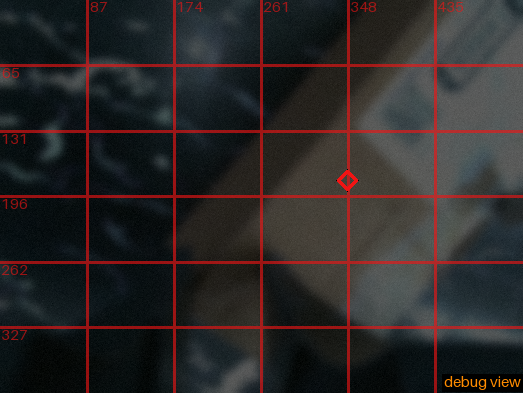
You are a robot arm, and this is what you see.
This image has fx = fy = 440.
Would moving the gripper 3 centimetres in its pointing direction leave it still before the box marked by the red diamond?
No.
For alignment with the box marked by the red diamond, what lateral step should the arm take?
Right 3.9 centimetres.
